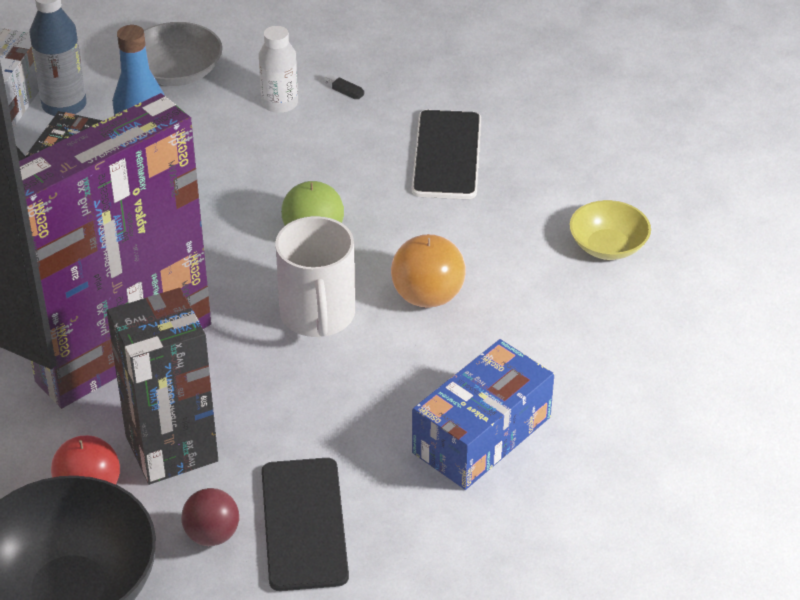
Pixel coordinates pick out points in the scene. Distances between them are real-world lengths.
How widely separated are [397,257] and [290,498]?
322 mm

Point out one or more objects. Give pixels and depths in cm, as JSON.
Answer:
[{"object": "box", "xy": [164, 384], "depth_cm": 176.9}, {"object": "bottle", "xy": [57, 59], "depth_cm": 222.4}]

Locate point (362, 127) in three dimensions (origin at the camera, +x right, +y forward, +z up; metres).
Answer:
(-0.047, 2.272, 0.214)

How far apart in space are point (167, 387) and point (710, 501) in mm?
555

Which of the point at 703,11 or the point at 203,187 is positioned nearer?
the point at 203,187

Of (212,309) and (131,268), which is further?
(212,309)

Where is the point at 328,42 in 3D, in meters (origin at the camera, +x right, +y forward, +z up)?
(-0.094, 2.399, 0.338)

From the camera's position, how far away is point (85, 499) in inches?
70.66

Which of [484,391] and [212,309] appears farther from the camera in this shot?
[212,309]

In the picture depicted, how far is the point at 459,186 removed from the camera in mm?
2179

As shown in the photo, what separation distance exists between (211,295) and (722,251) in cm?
58.9

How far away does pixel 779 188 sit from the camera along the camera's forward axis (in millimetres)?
2190

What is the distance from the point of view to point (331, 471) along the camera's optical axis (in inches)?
73.19

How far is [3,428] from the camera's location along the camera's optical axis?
1.911m

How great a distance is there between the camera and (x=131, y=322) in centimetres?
176.0

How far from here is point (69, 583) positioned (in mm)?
1762

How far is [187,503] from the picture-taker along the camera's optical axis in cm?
177.8

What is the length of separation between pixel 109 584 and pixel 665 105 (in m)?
0.971
